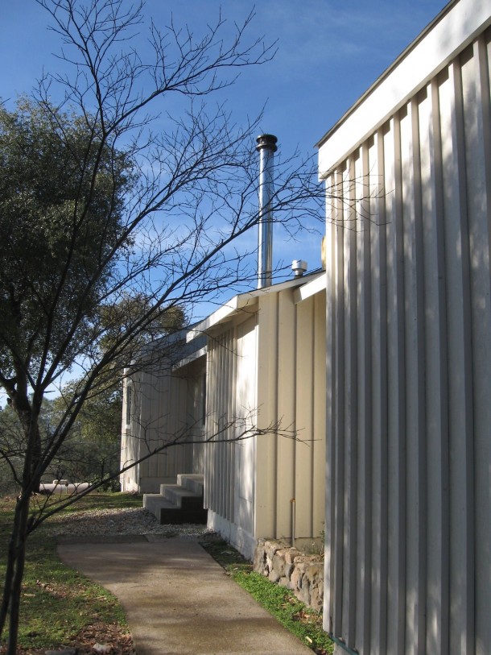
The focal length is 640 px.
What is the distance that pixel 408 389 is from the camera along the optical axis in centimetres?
361

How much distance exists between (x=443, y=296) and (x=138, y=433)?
1202cm

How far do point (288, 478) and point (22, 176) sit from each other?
15.7 feet

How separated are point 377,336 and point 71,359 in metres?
1.83

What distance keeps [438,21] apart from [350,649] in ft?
12.2

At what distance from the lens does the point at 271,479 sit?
7078mm

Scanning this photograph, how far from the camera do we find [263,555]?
6691 millimetres

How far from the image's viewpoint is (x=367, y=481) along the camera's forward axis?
3975 millimetres

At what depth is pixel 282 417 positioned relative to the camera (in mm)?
6953

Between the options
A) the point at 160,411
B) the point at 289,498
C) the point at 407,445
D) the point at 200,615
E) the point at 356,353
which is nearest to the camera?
the point at 407,445

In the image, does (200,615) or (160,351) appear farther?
(200,615)

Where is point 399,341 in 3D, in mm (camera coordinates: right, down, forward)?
(889, 79, 3697)

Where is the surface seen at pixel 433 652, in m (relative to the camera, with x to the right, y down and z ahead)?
(0.94, 1.62, 3.20)

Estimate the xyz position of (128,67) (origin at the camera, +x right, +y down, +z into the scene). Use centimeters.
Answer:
(-56, -125, 309)

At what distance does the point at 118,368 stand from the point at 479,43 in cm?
238

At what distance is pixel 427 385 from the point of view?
3.46 m

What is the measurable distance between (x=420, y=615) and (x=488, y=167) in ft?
7.44

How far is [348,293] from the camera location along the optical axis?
4.41 m

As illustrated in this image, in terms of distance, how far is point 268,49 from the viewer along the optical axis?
10.3 feet

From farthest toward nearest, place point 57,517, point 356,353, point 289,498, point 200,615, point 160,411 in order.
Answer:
point 160,411 → point 57,517 → point 289,498 → point 200,615 → point 356,353

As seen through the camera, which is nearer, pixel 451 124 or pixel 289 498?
pixel 451 124

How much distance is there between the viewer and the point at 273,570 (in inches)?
252

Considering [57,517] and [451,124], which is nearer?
[451,124]
